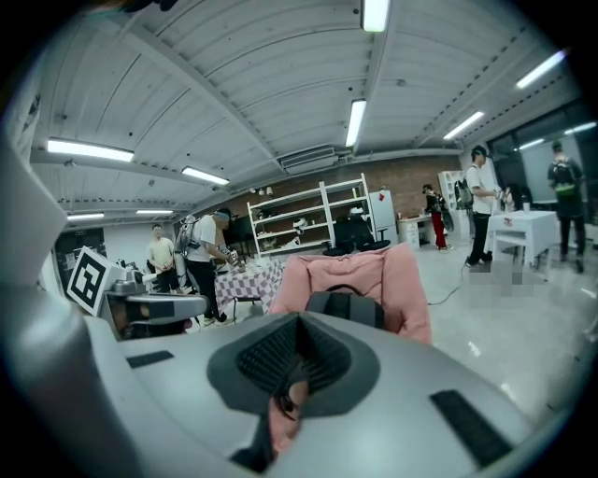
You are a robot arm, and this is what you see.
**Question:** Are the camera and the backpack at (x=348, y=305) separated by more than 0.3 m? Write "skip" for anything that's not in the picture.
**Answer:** yes

